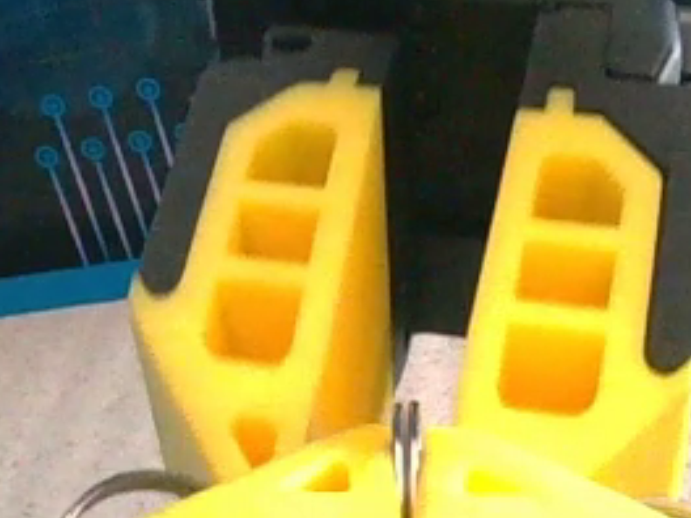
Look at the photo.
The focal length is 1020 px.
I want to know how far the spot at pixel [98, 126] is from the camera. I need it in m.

approximately 0.747 metres

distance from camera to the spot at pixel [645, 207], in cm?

approximately 11.8 centimetres

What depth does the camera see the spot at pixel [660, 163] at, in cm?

approximately 12.1 centimetres

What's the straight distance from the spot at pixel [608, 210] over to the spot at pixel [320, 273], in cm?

approximately 3.6 centimetres

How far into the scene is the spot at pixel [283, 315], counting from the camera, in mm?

approximately 122 millimetres

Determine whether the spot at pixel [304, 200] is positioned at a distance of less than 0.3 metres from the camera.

yes

